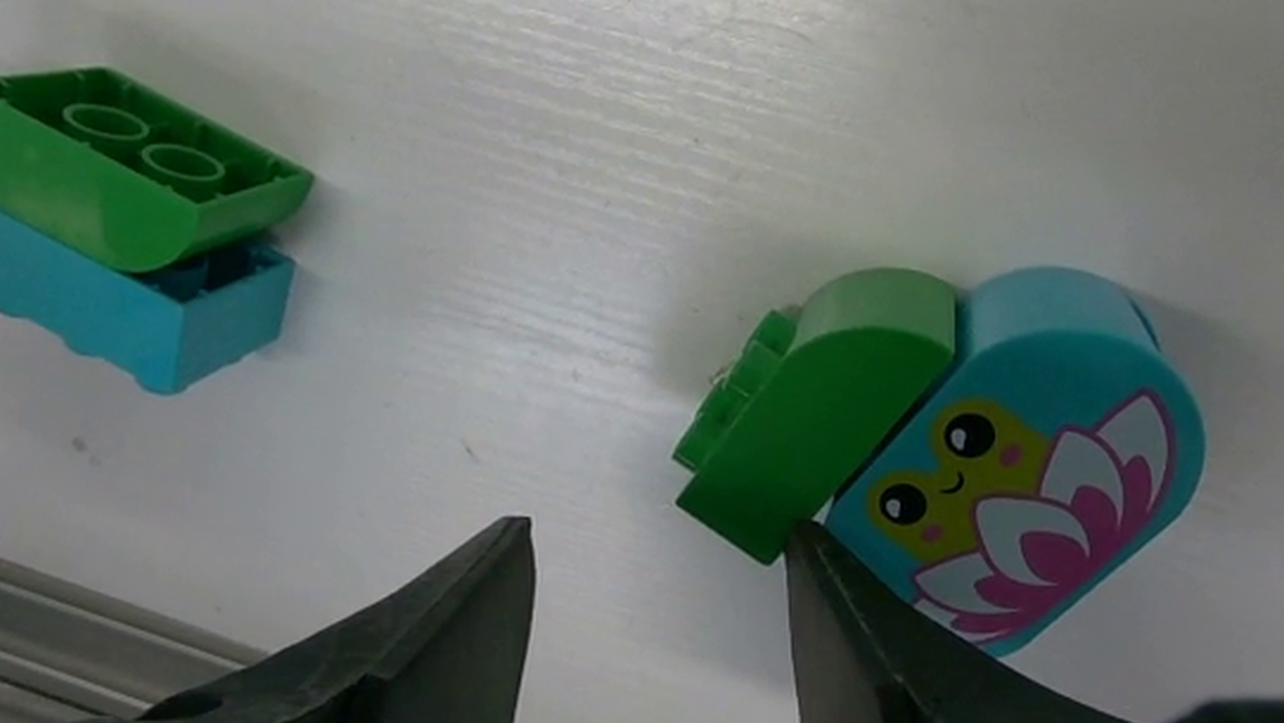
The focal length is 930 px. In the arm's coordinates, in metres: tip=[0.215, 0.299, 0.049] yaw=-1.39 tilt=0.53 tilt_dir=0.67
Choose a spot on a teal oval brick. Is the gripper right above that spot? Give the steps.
Teal oval brick: pixel (1017, 480)
Spot straight below the gripper: (672, 520)
Error right in the image: about 0.053 m
Error up in the image: about 0.017 m
Image right, in the arm's axes = (cos(yaw), sin(yaw)) = (cos(-1.39), sin(-1.39)) = (0.180, -0.984)
Image up, in the arm's axes = (-sin(yaw), cos(yaw)) = (0.984, 0.180)
Move = error right * image right + error up * image up = 0.053 * (0.180, -0.984) + 0.017 * (0.984, 0.180) = (0.026, -0.049) m
New position = tip + move = (0.215, 0.299) + (0.026, -0.049) = (0.241, 0.250) m
Length of the move = sqrt(0.026^2 + (-0.049)^2) = 0.055 m
Lined up (within 0.02 m)? 0.055 >= 0.02, so no
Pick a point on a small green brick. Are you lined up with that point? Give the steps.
Small green brick: pixel (827, 404)
Spot straight below the gripper: (672, 520)
Error right in the image: about 0.025 m
Error up in the image: about 0.025 m
Image right, in the arm's axes = (cos(yaw), sin(yaw)) = (cos(-1.39), sin(-1.39)) = (0.180, -0.984)
Image up, in the arm's axes = (-sin(yaw), cos(yaw)) = (0.984, 0.180)
Move = error right * image right + error up * image up = 0.025 * (0.180, -0.984) + 0.025 * (0.984, 0.180) = (0.029, -0.020) m
New position = tip + move = (0.215, 0.299) + (0.029, -0.020) = (0.244, 0.279) m
Length of the move = sqrt(0.029^2 + (-0.020)^2) = 0.035 m
Lined up (within 0.02 m)? 0.035 >= 0.02, so no
